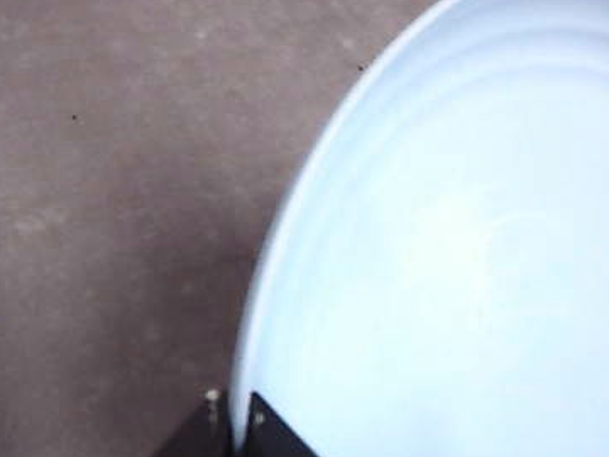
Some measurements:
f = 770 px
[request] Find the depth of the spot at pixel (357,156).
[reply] approximately 0.161 meters
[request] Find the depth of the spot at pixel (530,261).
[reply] approximately 0.185 meters
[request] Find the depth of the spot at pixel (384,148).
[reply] approximately 0.166 meters
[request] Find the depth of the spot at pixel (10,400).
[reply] approximately 0.363 meters
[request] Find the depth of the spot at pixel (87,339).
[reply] approximately 0.395 meters
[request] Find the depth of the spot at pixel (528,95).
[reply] approximately 0.186 meters
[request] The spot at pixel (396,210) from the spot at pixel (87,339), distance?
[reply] approximately 0.270 meters
